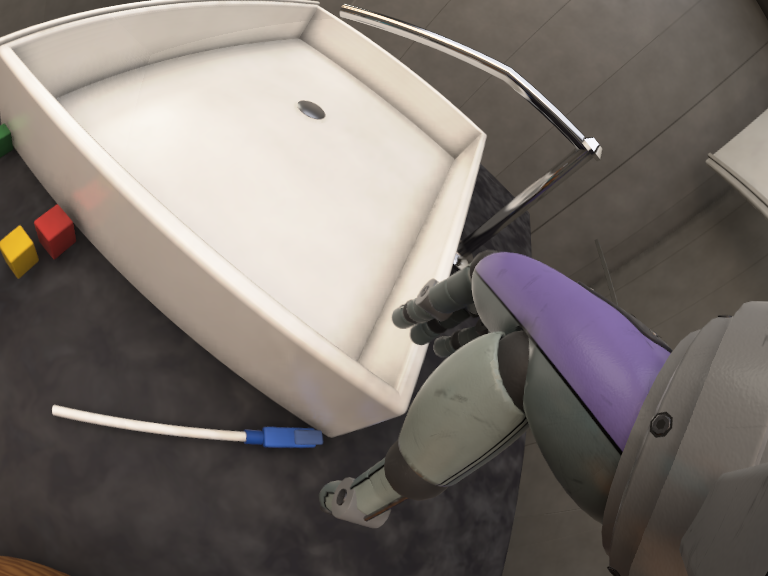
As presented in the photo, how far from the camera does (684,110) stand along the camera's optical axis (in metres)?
0.992

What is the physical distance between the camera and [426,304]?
0.164 meters

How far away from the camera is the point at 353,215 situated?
44.7cm

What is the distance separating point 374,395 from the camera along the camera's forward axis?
0.216 metres

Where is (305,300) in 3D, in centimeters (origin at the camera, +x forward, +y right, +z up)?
(33.8, -7.8, -1.2)

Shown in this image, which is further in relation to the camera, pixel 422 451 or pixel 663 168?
pixel 663 168

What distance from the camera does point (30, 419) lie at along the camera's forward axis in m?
0.145

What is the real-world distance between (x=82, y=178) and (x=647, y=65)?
5.901ft

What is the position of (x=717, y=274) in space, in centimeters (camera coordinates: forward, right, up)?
(98.7, 143.0, 5.8)

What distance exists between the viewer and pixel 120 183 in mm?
173

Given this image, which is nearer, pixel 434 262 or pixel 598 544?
pixel 434 262

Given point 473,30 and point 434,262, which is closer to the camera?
point 434,262

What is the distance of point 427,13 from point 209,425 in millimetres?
1643

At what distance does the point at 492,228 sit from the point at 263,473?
446mm

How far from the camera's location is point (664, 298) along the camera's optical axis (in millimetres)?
1216

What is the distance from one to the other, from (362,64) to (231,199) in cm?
56.4

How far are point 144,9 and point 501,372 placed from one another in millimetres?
548

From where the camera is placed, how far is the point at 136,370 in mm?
222

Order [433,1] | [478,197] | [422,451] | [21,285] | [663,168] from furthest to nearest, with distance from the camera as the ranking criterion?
1. [663,168]
2. [433,1]
3. [478,197]
4. [21,285]
5. [422,451]

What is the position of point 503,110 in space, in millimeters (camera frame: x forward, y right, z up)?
(1358, 541, 804)

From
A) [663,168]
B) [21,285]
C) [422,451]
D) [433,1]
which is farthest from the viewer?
[663,168]

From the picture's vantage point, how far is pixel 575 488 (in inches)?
2.06

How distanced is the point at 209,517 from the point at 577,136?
567 millimetres
